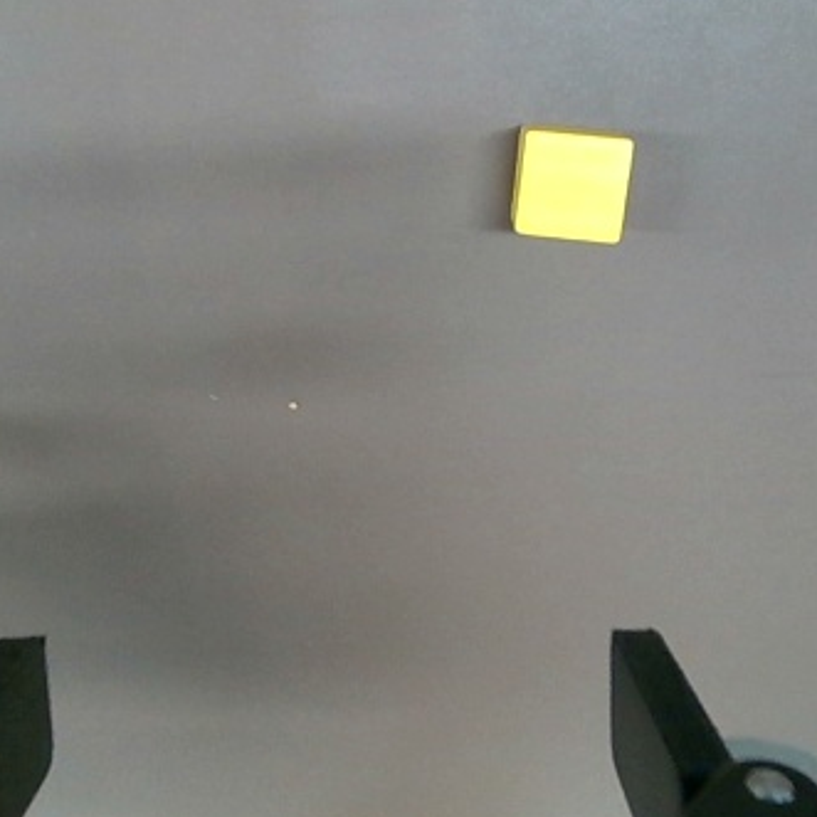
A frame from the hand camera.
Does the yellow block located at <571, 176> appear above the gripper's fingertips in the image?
Yes.

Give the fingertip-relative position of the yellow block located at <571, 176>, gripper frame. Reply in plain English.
Your fingertips get to the yellow block located at <571, 176> if you move the hand 3.8 inches right, 3.4 inches up and 11.5 inches forward.

